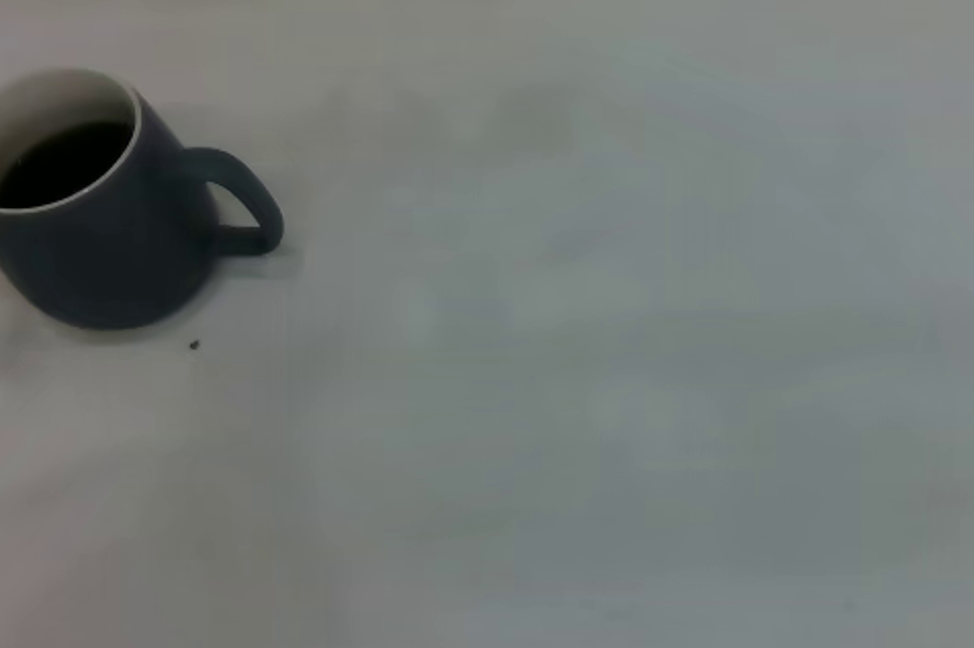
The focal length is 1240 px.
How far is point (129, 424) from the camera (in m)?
0.53
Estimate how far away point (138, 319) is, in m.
0.54
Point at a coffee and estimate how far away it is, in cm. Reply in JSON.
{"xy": [68, 160], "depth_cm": 54.0}
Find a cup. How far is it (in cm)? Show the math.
Location: (109, 234)
Edges: (137, 95), (137, 326)
Size in the image = 326 - 95 = 231 px
Real size: about 9.8 cm
Depth = focal length * real size / size in the image = 1240 * 9.8 / 231 = 52.6 cm
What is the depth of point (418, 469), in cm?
51.4
